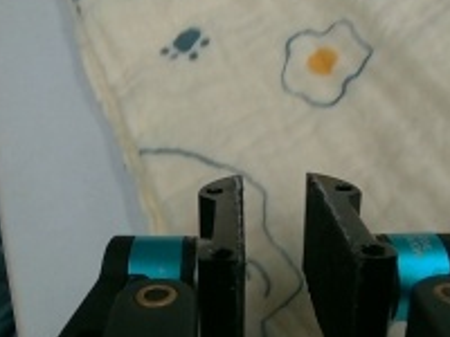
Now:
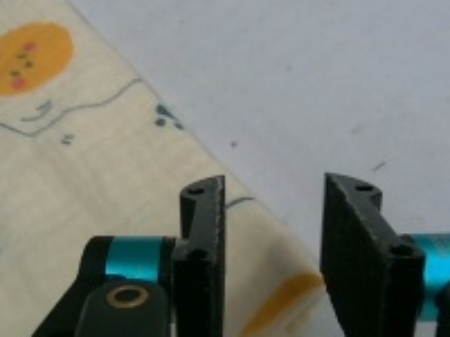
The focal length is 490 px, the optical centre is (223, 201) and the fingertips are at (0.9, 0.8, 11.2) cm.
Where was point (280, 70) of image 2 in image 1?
out of view
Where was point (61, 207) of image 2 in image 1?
[432, 0]
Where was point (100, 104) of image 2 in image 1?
out of view
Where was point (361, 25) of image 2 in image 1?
out of view
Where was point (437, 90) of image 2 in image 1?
out of view
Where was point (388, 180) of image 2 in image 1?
out of view
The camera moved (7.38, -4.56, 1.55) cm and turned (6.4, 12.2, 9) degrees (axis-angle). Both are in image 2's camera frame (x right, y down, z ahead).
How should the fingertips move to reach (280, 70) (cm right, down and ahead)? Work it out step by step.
In image 1: out of view, so can't triangulate
Depth by eye ≈ 16.7 cm
Right of the camera = (x - centre x) · depth / focal length = (280 - 223) · 16.7 / 490 = 1.9 cm
Down from the camera = (y - centre y) · depth / focal length = (70 - 201) · 16.7 / 490 = -4.5 cm
From the fingertips = (right, down, depth) - fingertips = (1.9, -4.5, 16.7) - (0.9, 0.8, 11.2) = (1.0, -5.3, 5.5) cm
If I closed now, would that point be between the fingertips? no
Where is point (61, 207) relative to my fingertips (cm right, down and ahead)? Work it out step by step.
In image 1: (432, 0)
Lens distortion: small
Corrected for the turn = (432, 0) rotated by (-6.4, -12.2, -9) degrees = (286, 51)
Disparity in x = 286 - 61 = 225 px
Pixels from centre = 286 - 223 = 63 px
Depth = (focal length · move right - pixels from centre · move ahead) / disparity = (490 · 7.38 - 63 · 1.55) / 225 = (3616.2 - 97.65) / 225 = 3518.55 / 225 = 15.6 cm
Right of the camera = (x - centre x) · depth / focal length = (61 - 223) · 15.6 / 490 = -5.2 cm
Down from the camera = (y - centre y) · depth / focal length = (207 - 201) · 15.6 / 490 = 0.2 cm
From the fingertips = (right, down, depth) - fingertips = (-5.2, 0.2, 15.6) - (0.9, 0.8, 11.2) = (-6.1, -0.6, 4.4) cm
If I closed now, would that point be between the fingertips? no
